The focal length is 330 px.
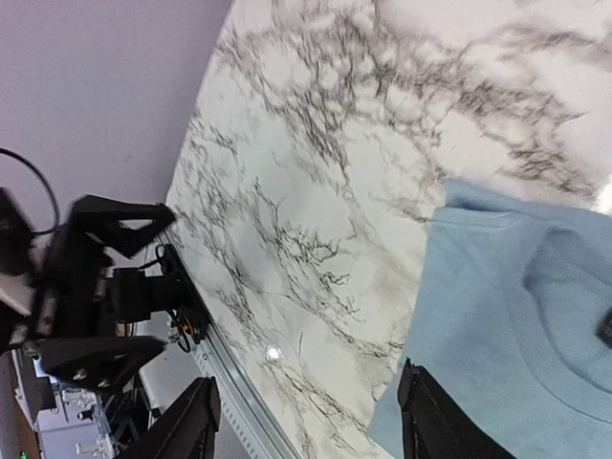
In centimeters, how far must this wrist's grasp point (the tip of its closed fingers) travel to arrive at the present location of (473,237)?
14.7

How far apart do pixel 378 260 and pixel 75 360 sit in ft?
0.757

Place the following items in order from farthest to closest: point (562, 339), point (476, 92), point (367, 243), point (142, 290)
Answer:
point (142, 290), point (367, 243), point (476, 92), point (562, 339)

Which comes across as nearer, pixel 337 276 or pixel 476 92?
pixel 476 92

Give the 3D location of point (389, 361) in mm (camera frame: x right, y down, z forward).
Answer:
(76, 112, 252)

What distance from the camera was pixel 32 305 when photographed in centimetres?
17.3

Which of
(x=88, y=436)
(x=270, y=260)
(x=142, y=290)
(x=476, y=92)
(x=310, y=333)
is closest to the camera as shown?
(x=476, y=92)

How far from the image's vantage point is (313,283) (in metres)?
0.318

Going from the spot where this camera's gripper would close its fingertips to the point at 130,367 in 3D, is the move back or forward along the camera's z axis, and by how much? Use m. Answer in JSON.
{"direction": "forward", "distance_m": 0.083}

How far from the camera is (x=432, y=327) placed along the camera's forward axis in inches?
8.39

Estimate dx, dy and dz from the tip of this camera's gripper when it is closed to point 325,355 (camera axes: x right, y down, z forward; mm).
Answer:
(26, 73, 211)

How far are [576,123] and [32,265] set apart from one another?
0.382 metres

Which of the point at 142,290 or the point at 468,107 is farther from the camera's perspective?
the point at 142,290

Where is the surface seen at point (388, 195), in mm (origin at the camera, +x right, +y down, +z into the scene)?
(72, -25, 255)

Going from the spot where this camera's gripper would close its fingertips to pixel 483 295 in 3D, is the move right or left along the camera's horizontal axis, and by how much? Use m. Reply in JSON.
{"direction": "right", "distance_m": 0.117}

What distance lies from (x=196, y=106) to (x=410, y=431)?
56.0 centimetres

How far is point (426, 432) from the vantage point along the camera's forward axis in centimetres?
7.1

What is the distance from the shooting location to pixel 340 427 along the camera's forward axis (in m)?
0.287

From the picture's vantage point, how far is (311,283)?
320mm

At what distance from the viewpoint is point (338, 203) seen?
0.294m

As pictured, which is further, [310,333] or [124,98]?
[124,98]

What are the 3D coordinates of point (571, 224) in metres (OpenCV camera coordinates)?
(0.151, -0.002, 0.139)

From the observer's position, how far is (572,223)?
0.139 meters

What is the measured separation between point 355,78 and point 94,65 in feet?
1.413

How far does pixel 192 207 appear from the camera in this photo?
0.523 meters

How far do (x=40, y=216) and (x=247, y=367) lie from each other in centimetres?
48.1

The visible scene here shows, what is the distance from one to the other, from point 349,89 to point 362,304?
7.59 inches
